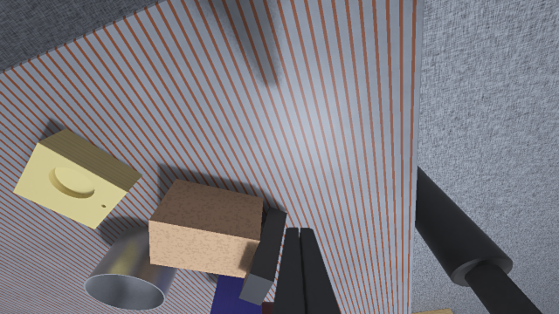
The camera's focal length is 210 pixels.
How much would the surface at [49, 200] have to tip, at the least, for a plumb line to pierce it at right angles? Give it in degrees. ~0°
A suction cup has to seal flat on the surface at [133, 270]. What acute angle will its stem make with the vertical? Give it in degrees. ~90°
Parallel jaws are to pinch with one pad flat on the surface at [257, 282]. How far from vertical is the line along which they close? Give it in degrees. ~10°
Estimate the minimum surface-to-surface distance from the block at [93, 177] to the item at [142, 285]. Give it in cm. ~3.7cm
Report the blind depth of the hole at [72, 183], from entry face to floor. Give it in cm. ~0.7cm
